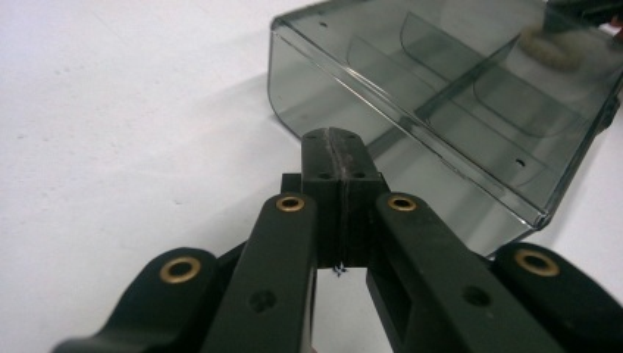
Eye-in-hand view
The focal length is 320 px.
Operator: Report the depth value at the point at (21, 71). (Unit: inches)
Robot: approx. 6 in
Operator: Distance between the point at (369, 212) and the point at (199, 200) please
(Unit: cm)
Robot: approx. 8 cm
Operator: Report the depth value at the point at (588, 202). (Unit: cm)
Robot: approx. 17 cm
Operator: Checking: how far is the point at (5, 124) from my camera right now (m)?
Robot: approx. 0.13 m
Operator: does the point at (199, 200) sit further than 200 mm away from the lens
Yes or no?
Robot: no
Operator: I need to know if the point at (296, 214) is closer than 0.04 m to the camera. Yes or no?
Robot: no
